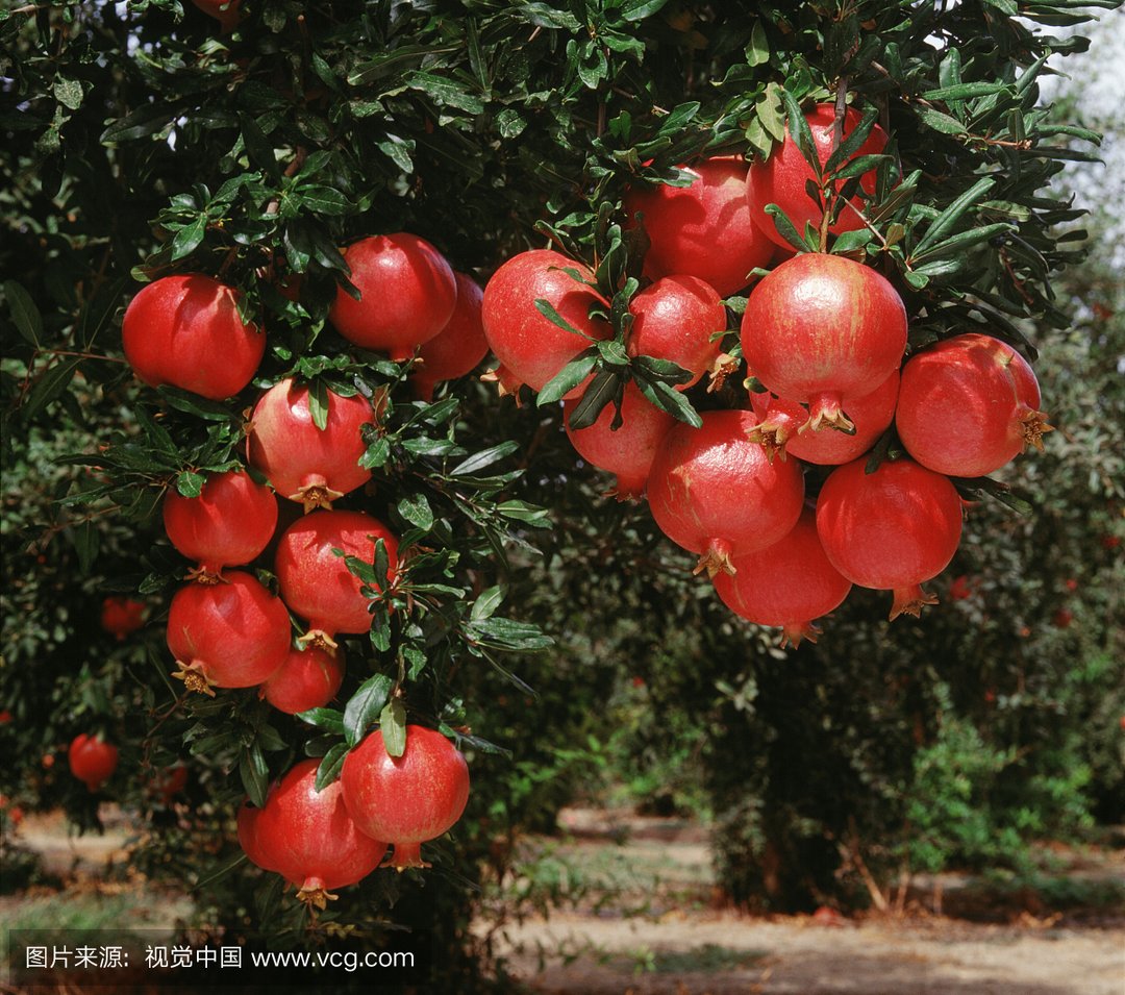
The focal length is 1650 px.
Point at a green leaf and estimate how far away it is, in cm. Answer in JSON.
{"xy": [366, 706], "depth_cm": 103.3}
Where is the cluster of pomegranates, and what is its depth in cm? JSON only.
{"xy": [307, 548], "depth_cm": 105.9}
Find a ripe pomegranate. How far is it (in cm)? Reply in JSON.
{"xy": [824, 333], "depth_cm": 86.4}
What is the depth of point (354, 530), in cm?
106.5
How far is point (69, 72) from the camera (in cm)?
118.5
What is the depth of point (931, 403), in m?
0.908
